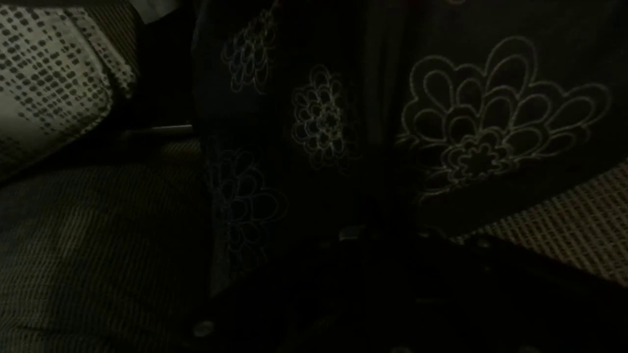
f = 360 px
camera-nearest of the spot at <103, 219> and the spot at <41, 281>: The spot at <41, 281>.
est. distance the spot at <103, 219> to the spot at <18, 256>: 7.7 cm.
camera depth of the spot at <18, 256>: 34.1 cm.
